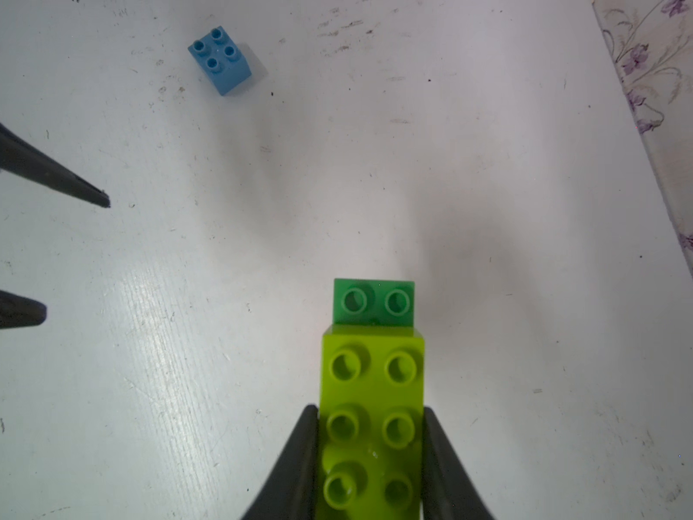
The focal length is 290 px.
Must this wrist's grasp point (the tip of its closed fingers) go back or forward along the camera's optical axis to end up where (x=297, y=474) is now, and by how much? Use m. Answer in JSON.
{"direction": "back", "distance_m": 0.026}

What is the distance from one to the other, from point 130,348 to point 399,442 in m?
0.233

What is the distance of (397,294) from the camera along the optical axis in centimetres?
10.0

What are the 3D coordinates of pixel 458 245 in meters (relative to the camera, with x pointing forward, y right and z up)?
(0.244, 0.097, 0.011)

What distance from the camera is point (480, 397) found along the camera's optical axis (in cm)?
23.8

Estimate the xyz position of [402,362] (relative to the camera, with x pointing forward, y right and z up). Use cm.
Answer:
(8.6, 1.7, -2.8)

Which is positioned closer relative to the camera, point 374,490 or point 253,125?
point 374,490

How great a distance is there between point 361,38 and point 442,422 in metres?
0.311

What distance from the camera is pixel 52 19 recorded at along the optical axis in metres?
0.244

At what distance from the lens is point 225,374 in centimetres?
23.4

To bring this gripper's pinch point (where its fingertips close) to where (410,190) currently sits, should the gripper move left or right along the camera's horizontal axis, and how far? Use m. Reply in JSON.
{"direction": "right", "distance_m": 0.049}

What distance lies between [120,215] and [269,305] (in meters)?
0.131

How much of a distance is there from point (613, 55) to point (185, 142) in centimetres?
39.5

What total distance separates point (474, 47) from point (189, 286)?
30.9cm

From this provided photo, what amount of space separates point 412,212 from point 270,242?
0.391ft

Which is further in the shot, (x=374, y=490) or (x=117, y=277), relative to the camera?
(x=117, y=277)

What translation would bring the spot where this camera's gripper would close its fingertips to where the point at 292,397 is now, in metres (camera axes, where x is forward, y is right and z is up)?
(0.139, -0.049, -0.051)

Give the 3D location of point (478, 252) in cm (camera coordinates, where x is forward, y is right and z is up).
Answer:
(24.5, 11.5, 0.6)

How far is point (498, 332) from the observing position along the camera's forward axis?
0.242 metres

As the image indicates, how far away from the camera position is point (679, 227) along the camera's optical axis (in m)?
0.253

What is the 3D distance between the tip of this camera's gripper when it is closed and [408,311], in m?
0.037

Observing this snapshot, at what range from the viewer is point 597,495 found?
237mm

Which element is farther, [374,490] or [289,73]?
[289,73]

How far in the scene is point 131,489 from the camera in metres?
0.228

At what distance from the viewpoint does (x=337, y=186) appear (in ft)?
0.799
